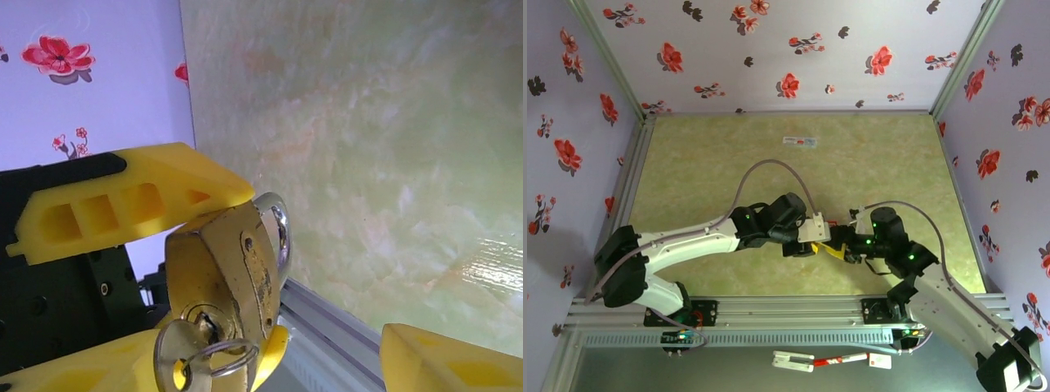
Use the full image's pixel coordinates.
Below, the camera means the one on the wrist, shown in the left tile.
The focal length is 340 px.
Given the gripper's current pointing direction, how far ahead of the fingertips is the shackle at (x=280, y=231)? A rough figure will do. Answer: Roughly 0.05 m.
